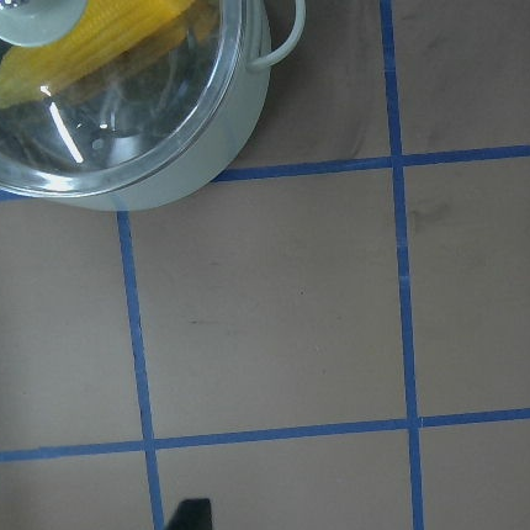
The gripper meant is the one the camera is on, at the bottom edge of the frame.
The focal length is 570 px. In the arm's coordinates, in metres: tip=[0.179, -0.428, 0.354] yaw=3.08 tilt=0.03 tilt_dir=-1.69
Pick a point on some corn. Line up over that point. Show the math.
Corn: at (31, 73)
Where the gripper would land: (353, 335)
Offset right in the image ≈ -0.230 m
Offset up in the image ≈ 0.206 m
Image right, in the arm's axes = (cos(yaw), sin(yaw)) = (cos(3.08), sin(3.08)) = (-0.998, 0.062)
Image up, in the arm's axes = (-sin(yaw), cos(yaw)) = (-0.062, -0.998)
Move = offset right · image right + offset up · image up = -0.230 · (-0.998, 0.062) + 0.206 · (-0.062, -0.998) = (0.217, -0.220) m
Goal = tip + move = (0.179, -0.428) + (0.217, -0.220) = (0.396, -0.648) m
Distance to move = √(0.217² + (-0.220)²) = 0.309 m
Lined up before moving (within 0.02 m)? 0.309 ≥ 0.02, so no
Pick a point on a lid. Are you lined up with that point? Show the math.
Lid: at (78, 116)
Where the gripper would land: (353, 335)
Offset right in the image ≈ -0.215 m
Offset up in the image ≈ 0.184 m
Image right, in the arm's axes = (cos(yaw), sin(yaw)) = (cos(3.08), sin(3.08)) = (-0.998, 0.062)
Image up, in the arm's axes = (-sin(yaw), cos(yaw)) = (-0.062, -0.998)
Move = offset right · image right + offset up · image up = -0.215 · (-0.998, 0.062) + 0.184 · (-0.062, -0.998) = (0.203, -0.197) m
Goal = tip + move = (0.179, -0.428) + (0.203, -0.197) = (0.382, -0.625) m
Distance to move = √(0.203² + (-0.197)²) = 0.283 m
Lined up (within 0.02 m)? 0.283 ≥ 0.02, so no
